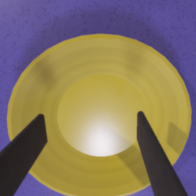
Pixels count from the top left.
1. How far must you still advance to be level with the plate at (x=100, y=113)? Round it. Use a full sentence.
Depth-wise, along the approach, the plate lies in front of the fingers by 4 centimeters.
